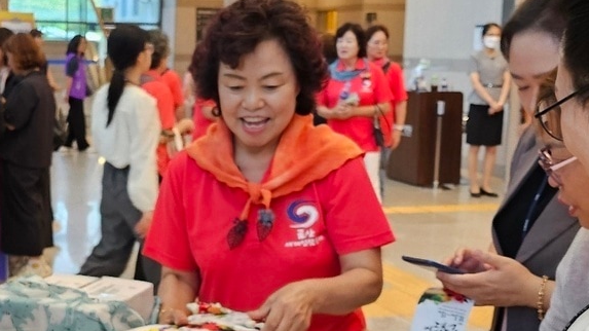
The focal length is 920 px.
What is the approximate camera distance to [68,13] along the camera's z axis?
70.4 ft

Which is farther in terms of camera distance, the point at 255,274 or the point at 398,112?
the point at 398,112

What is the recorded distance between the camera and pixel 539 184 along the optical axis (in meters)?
2.47

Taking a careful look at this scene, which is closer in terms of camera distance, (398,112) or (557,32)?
(557,32)

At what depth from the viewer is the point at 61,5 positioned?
2274 centimetres

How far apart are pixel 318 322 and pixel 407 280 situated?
14.4 ft

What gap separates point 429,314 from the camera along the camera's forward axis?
238 centimetres

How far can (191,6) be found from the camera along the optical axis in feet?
72.9

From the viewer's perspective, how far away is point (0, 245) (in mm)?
6382

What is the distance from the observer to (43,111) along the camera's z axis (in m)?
6.46

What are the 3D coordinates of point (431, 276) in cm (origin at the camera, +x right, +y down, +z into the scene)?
(97, 80, 679)

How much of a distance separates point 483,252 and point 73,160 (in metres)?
12.0

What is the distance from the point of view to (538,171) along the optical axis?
2.43m

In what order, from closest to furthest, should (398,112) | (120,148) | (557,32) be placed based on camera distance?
1. (557,32)
2. (120,148)
3. (398,112)

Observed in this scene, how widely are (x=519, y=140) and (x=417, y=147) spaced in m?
9.29

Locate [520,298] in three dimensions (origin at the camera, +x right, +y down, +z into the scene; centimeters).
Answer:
(53, 32, 228)

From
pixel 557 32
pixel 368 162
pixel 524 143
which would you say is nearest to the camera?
pixel 557 32

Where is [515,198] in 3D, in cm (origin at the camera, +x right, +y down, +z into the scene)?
(57, 9, 253)

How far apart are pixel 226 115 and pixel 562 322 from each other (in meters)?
0.96

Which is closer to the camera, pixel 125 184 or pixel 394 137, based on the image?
pixel 125 184

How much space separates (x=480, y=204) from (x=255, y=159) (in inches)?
329

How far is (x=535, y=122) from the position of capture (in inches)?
75.1

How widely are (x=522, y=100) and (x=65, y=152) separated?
13251mm
